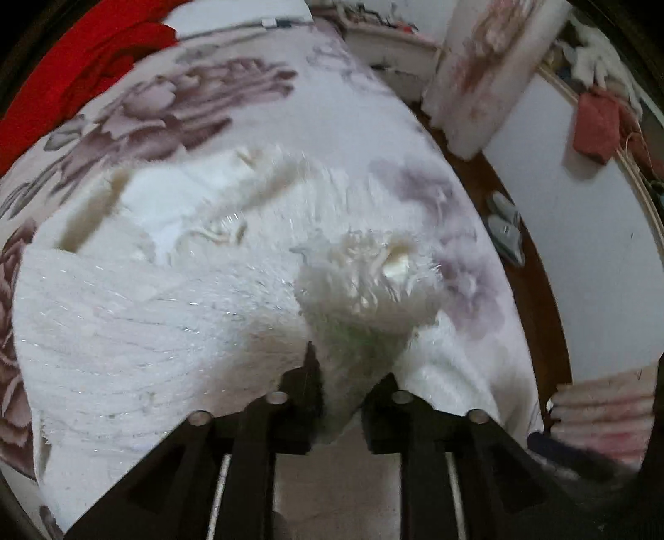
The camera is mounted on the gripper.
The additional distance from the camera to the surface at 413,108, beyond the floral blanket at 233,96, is 77.1 centimetres.
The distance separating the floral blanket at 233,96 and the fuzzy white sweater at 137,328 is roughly 38.5 centimetres.
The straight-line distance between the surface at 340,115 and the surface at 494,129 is 95.3 centimetres.
